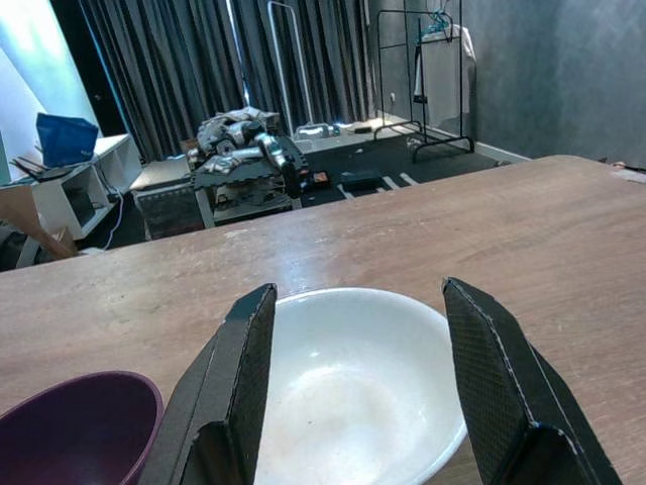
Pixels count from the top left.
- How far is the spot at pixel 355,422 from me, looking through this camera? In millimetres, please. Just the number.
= 239
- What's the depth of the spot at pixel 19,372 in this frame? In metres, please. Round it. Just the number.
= 0.35
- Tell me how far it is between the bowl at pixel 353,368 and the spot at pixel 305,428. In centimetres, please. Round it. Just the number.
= 5
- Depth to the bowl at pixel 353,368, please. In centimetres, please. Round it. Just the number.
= 27
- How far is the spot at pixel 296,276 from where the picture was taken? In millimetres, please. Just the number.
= 425
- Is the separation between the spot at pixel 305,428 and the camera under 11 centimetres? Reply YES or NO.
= NO
